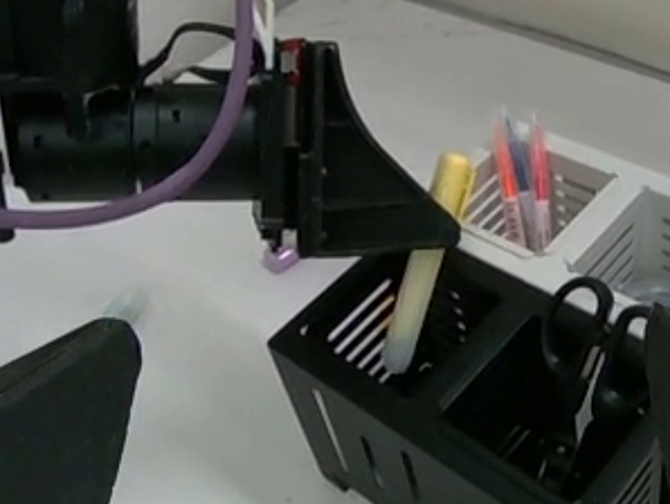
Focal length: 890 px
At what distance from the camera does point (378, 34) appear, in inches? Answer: 35.5 inches
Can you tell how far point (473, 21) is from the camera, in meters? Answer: 0.883 meters
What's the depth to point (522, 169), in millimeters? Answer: 522 millimeters
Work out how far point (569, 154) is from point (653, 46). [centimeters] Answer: 32.9 centimeters
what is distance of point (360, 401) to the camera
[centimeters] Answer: 42.0 centimeters
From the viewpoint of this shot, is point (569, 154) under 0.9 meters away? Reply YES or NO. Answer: YES
